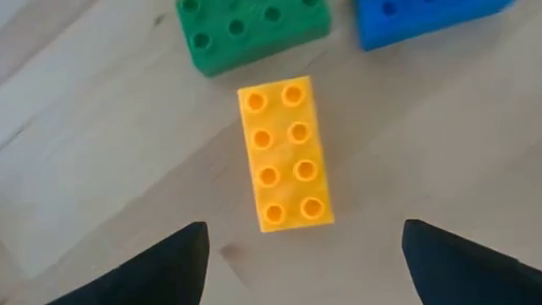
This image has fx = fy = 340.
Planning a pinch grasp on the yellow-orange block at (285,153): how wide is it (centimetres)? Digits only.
3.2
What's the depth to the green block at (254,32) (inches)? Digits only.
5.9
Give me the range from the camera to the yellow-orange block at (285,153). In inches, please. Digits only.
5.7
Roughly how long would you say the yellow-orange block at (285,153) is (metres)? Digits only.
0.062
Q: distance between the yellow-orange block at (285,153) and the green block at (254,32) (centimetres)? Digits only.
5.6
